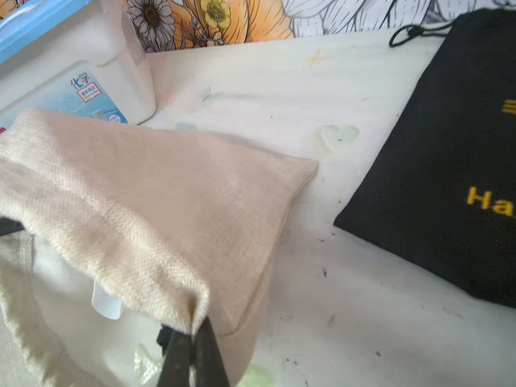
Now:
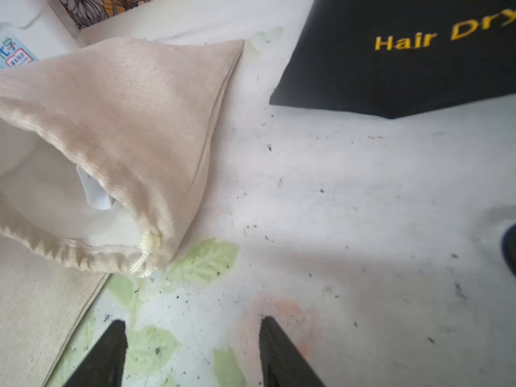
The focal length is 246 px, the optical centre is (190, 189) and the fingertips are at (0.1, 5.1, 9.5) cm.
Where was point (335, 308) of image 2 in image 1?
out of view
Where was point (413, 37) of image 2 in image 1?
out of view
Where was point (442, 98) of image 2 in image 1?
out of view
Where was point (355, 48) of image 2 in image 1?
[443, 191]
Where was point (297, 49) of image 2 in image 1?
[374, 170]
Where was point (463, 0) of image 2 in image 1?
out of view
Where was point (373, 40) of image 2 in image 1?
[466, 189]
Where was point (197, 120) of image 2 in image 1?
[263, 232]
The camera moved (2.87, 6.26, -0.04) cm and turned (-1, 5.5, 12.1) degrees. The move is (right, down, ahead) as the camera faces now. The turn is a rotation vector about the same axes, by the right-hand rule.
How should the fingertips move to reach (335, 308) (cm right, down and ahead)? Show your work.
In image 1: out of view, so can't triangulate
Depth by eye ≈ 12.8 cm
Right of the camera ≈ 7.6 cm
Down from the camera ≈ 5.8 cm
Offset = (right, down, depth) - fingertips = (7.6, 5.8, 12.8) - (0.1, 5.1, 9.5) = (7.5, 0.7, 3.3) cm
Between the fingers? no
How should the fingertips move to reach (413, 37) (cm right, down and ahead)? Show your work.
In image 1: out of view, so can't triangulate
Depth by eye ≈ 16.8 cm
Right of the camera ≈ 15.3 cm
Down from the camera ≈ -9.7 cm
Offset = (right, down, depth) - fingertips = (15.3, -9.7, 16.8) - (0.1, 5.1, 9.5) = (15.2, -14.8, 7.3) cm
Between the fingers? no
